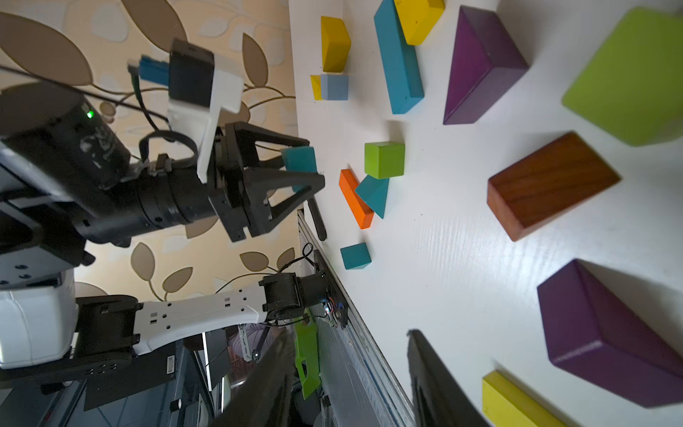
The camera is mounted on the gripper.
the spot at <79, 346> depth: 35 cm
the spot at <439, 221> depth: 20 cm
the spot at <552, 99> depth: 12 cm
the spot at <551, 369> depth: 14 cm
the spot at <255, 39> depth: 60 cm
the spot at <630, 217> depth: 10 cm
